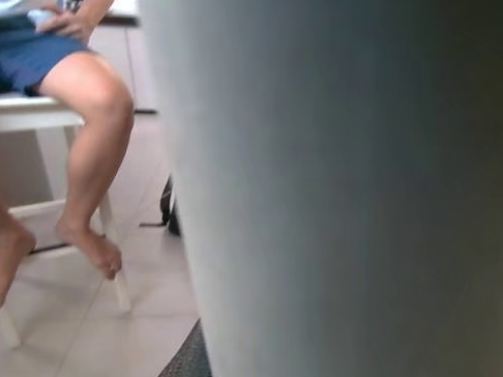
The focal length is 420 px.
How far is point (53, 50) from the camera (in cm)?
91.9
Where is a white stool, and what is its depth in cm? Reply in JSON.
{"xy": [6, 113], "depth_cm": 88.3}
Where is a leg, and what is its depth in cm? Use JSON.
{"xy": [82, 81], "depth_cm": 89.0}
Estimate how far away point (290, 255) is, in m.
0.051
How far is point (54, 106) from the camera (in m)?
0.918
